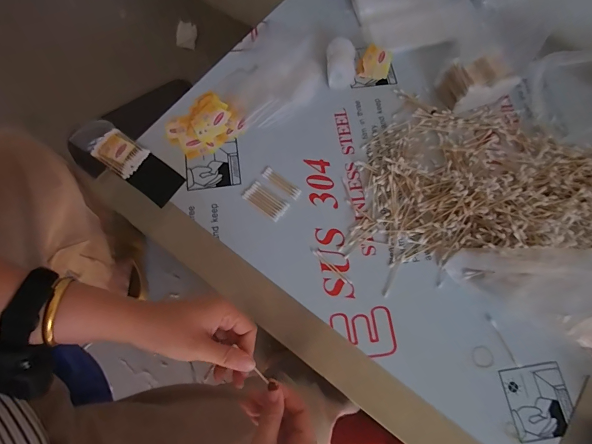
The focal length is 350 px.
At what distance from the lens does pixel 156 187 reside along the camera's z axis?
0.57 metres

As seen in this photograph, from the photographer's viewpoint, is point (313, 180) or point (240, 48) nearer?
point (313, 180)

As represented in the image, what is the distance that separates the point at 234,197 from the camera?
57.1cm

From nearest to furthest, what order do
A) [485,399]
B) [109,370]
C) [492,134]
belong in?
1. [485,399]
2. [492,134]
3. [109,370]

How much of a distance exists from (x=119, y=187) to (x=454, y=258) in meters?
0.55

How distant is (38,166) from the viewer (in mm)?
517

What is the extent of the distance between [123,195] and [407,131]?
50.1cm

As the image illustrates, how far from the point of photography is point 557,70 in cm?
65.3

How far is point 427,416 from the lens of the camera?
18.53 inches

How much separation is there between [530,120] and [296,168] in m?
0.44

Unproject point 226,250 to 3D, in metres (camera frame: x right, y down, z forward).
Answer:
(-0.112, 0.047, 0.557)

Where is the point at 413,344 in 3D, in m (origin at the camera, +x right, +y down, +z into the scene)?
(0.179, 0.187, 0.526)

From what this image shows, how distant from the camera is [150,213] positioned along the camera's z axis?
22.12 inches

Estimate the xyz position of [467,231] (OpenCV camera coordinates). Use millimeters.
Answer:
(268, 16, 543)

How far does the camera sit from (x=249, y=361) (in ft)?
1.16

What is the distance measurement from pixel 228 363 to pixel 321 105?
0.47m

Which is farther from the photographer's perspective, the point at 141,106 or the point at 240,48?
the point at 141,106

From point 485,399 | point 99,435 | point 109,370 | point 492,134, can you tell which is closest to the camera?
point 99,435

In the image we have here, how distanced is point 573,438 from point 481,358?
0.586 ft

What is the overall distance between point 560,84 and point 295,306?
0.65 metres

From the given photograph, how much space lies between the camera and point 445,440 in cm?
46.6

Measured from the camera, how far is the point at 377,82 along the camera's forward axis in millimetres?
658

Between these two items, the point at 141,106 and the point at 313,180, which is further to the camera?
the point at 141,106
